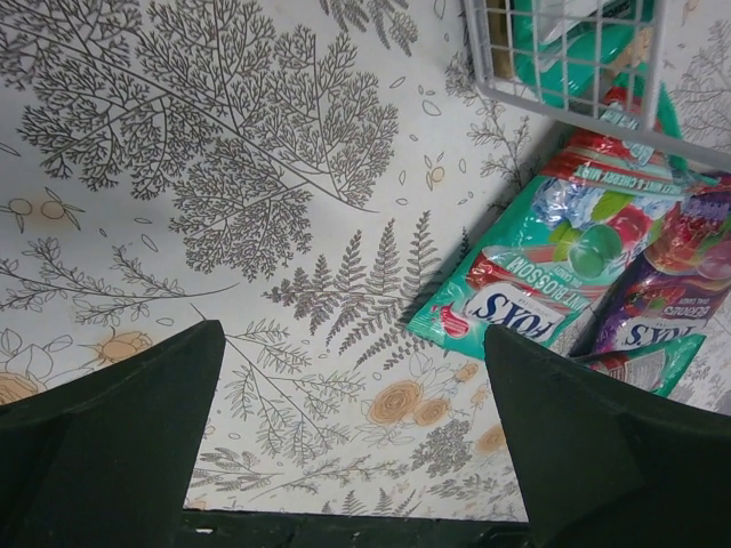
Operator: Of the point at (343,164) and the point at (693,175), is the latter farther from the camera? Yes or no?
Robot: Yes.
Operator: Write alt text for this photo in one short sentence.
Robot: Colourful Fox's candy bags lie beside a white wire basket on a surface patterned with plants.
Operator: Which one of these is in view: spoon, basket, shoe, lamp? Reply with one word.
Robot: basket
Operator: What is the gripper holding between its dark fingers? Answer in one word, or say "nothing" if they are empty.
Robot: nothing
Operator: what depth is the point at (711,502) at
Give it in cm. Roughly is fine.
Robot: 6 cm.
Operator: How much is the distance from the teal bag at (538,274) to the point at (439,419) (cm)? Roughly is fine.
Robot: 14 cm.
